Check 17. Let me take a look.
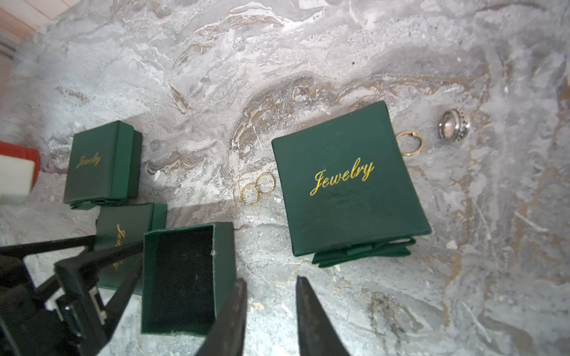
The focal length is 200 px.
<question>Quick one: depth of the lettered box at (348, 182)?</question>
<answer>13.8cm or so.</answer>
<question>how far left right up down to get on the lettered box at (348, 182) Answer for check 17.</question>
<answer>5.1cm to the right and 2.3cm up.</answer>
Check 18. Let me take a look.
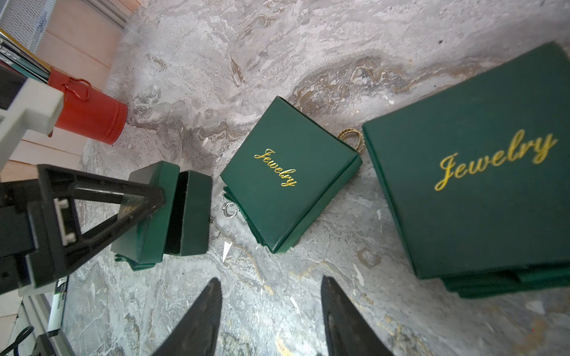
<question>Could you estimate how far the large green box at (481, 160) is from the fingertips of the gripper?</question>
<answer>About 11.4cm from the large green box at (481, 160).</answer>
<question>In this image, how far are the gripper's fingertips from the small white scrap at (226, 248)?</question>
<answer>The gap is 12.2cm.</answer>
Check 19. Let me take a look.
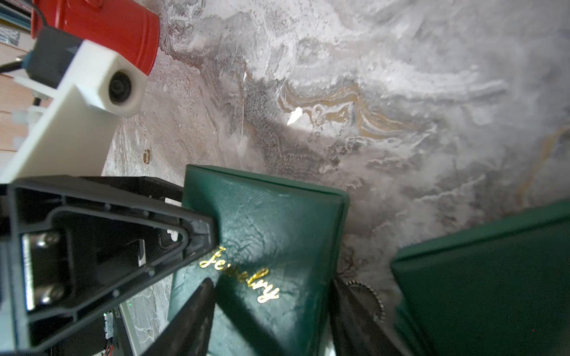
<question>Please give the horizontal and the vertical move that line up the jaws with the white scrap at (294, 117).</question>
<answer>Shift 1.2cm to the right and 6.2cm up.</answer>
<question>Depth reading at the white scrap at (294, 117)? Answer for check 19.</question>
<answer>12.8cm from the camera.</answer>
